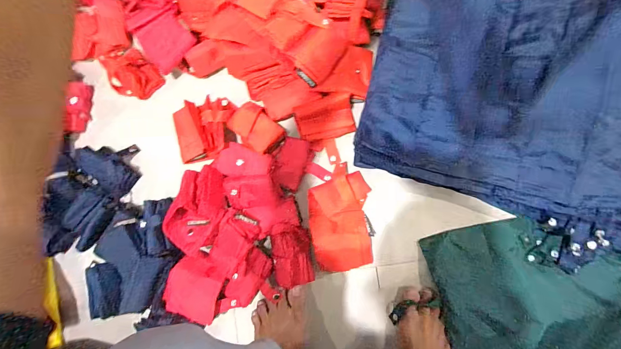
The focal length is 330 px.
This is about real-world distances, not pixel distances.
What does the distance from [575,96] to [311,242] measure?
462 millimetres

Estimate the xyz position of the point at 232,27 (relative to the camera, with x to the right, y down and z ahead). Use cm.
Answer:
(-13.0, -24.9, 56.9)

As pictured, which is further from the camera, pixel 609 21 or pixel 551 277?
pixel 551 277

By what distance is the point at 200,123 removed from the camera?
2.024ft

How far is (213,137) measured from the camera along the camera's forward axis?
0.618 meters

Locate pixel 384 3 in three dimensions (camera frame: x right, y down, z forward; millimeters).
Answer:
(133, -302, 576)

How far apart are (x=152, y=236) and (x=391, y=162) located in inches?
16.70

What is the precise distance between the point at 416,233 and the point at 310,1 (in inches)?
17.81

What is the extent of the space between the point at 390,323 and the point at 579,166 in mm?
390

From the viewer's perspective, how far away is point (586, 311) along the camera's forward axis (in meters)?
0.520

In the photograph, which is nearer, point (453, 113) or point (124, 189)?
point (453, 113)

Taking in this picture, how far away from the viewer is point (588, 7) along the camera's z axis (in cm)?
43.8

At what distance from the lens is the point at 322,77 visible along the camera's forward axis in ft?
1.924

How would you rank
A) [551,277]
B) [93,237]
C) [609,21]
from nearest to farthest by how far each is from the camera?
1. [609,21]
2. [551,277]
3. [93,237]

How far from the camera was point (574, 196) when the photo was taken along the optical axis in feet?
1.578

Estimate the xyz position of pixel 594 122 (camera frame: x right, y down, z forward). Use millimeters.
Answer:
(419, -76, 459)

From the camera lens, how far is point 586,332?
51.8 centimetres

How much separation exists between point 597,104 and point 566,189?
0.130 metres

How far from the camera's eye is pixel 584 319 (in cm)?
52.0

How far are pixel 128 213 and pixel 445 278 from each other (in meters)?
0.585

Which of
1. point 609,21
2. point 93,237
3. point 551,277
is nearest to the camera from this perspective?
point 609,21

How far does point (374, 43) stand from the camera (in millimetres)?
603

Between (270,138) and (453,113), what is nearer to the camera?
(453,113)
